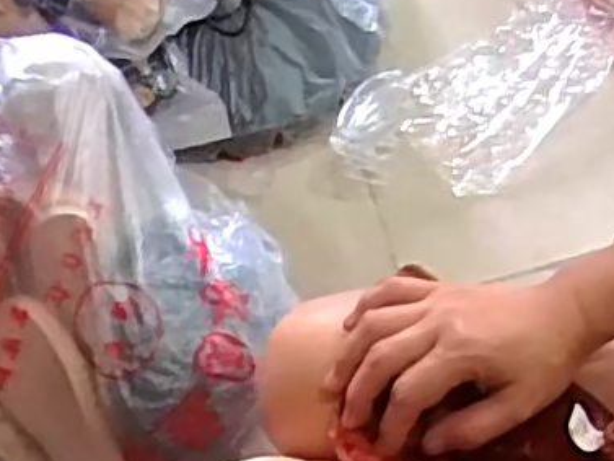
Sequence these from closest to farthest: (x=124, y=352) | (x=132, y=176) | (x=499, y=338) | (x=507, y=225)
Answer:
(x=499, y=338)
(x=124, y=352)
(x=132, y=176)
(x=507, y=225)

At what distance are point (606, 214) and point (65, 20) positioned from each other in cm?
67.1

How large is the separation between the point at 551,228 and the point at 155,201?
0.479 meters

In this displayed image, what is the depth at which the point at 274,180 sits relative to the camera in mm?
1132

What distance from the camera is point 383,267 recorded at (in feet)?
3.580

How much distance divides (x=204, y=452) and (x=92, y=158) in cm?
29.2

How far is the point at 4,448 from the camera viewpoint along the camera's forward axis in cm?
90.0

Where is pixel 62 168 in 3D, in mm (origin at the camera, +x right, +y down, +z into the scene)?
(-222, -57, 885)

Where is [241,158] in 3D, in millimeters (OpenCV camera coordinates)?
(-78, -88, 1154)

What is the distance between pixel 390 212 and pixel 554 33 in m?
0.372

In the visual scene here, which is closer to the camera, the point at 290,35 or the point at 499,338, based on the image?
the point at 499,338

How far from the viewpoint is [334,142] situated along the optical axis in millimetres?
1141

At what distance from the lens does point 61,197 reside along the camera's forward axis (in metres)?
0.868

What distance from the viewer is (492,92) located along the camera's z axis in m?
1.205

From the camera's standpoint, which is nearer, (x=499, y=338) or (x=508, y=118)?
(x=499, y=338)

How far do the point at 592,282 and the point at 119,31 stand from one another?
0.704m

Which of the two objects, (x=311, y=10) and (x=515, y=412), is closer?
(x=515, y=412)

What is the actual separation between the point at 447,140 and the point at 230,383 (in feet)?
1.522

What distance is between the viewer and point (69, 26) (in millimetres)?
1039

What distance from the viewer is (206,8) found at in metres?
1.078

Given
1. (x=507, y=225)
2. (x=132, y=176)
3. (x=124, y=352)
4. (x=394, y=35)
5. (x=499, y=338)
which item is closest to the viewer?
(x=499, y=338)

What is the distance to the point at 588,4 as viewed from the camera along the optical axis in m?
1.286

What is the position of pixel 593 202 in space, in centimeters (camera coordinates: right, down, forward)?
(35.7, -3.4, 114.2)
